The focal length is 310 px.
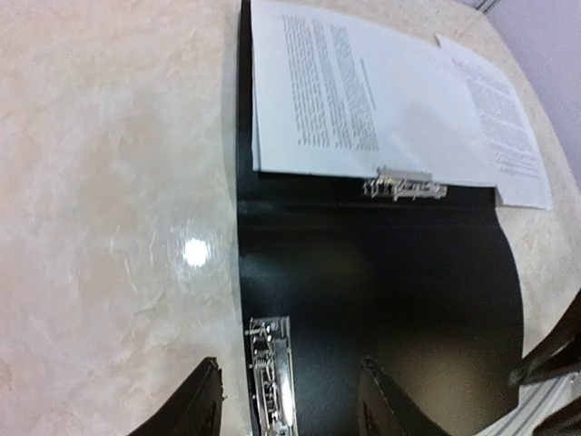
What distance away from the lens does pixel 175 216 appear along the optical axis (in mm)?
217

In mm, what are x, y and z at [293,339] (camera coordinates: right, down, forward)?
(4, 93, 216)

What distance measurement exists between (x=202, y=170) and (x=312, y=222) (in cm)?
9.6

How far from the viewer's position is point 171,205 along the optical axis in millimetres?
219

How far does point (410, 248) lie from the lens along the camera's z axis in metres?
0.268

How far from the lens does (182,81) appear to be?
0.252 m

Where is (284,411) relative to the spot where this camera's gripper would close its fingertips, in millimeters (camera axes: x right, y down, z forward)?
(-3, 94, 105)

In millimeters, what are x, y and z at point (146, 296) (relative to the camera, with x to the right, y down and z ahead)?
(-99, 58, 196)

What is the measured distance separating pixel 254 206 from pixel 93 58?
217 mm

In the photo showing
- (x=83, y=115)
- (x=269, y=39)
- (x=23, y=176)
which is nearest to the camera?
(x=23, y=176)

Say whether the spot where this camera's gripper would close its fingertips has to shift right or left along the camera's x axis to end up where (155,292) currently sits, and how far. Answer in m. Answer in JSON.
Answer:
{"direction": "left", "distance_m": 0.093}

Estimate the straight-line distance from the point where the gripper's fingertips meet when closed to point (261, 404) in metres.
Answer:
0.135

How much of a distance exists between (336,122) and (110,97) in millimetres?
209

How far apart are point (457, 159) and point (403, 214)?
0.128m

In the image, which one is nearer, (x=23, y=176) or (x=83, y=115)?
(x=23, y=176)

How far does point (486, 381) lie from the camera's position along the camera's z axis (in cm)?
25.7

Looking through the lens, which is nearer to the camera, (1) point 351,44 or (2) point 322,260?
(2) point 322,260

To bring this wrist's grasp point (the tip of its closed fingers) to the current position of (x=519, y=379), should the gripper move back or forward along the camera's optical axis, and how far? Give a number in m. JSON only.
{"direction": "forward", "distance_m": 0.030}

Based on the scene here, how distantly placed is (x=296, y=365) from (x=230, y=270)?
0.285 ft

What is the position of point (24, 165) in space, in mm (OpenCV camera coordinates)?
(-216, -39, 188)

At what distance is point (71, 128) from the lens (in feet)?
0.686

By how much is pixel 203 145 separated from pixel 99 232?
4.21 inches

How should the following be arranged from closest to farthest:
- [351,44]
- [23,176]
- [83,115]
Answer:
1. [23,176]
2. [83,115]
3. [351,44]

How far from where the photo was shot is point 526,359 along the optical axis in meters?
0.123

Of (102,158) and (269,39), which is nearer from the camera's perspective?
(102,158)

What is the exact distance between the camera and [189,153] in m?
0.235

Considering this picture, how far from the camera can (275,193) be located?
243mm
